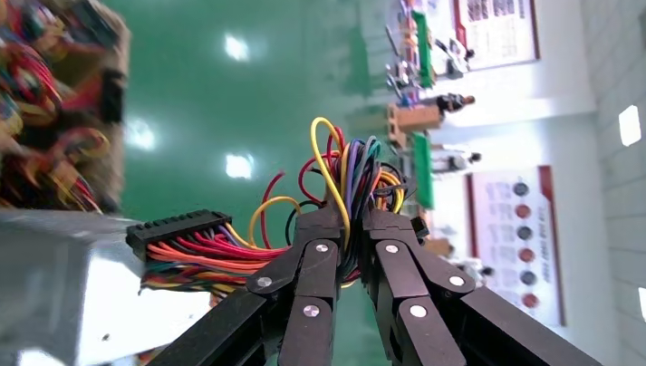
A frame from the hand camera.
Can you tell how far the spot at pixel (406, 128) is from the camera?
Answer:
About 4.48 m.
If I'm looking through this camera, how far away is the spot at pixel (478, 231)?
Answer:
Close to 4.44 m.
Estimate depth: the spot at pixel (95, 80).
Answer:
About 0.38 m.
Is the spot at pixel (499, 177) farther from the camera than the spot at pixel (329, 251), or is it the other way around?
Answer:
The spot at pixel (499, 177) is deeper.
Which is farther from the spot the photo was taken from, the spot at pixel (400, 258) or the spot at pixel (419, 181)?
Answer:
the spot at pixel (419, 181)
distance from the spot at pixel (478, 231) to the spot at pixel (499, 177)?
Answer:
Close to 0.67 m.
